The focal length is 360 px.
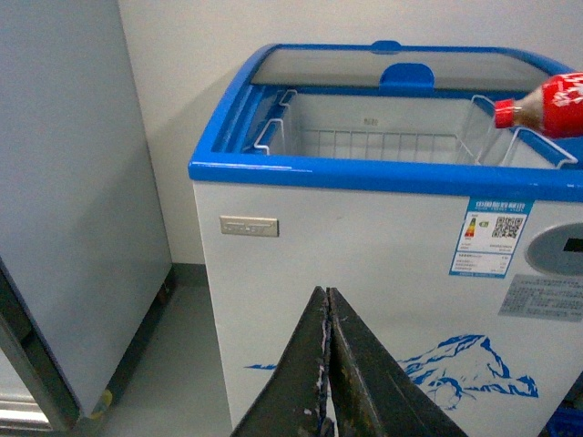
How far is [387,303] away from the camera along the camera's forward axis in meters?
0.468

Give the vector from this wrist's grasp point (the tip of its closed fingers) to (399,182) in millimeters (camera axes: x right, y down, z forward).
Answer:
(104, -64, 278)

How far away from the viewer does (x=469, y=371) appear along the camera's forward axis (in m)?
0.519

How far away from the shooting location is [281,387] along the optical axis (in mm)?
64

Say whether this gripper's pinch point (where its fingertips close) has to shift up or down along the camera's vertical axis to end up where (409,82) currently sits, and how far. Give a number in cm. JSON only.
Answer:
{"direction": "up", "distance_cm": 23.2}

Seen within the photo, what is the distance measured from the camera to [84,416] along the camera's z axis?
0.803 metres

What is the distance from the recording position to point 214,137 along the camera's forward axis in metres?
0.440

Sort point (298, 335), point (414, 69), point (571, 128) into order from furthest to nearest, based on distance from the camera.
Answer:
point (414, 69)
point (571, 128)
point (298, 335)

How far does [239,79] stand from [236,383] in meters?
0.498

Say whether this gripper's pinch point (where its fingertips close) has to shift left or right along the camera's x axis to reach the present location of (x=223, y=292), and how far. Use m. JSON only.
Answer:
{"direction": "left", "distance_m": 0.102}

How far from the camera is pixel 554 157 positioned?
495 mm

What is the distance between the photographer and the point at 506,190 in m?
0.369

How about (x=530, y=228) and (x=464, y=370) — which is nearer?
(x=530, y=228)

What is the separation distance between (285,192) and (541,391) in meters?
0.482

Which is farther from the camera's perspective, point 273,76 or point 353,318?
point 273,76

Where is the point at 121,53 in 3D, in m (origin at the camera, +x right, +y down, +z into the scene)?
(-0.402, -0.404, 0.855)

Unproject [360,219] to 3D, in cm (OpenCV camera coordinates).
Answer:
(7.8, -0.4, 41.1)

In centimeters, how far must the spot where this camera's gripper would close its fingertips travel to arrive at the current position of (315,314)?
1.7

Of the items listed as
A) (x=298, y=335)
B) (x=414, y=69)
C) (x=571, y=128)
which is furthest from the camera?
(x=414, y=69)

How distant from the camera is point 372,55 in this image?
2.322 ft

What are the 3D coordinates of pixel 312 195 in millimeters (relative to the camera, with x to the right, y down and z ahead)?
(24, -31, 404)

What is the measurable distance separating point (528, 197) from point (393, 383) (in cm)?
38.2

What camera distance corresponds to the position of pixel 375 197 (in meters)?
0.393

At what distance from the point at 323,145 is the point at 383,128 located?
0.148 m

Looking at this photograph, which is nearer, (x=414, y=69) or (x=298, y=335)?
(x=298, y=335)

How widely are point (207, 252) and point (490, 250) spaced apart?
0.339 meters
